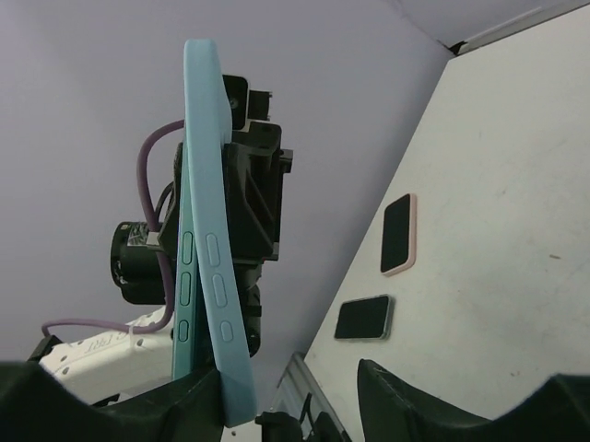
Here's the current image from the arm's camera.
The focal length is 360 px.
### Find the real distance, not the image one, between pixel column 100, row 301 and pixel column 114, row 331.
roughly 357 millimetres

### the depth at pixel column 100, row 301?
roughly 659 millimetres

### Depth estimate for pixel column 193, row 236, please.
roughly 125 millimetres

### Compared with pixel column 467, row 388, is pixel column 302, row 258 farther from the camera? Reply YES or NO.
YES

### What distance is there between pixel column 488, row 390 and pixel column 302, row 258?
roughly 458 millimetres

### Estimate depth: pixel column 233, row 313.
roughly 116 millimetres

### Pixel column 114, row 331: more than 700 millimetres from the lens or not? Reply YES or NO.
NO

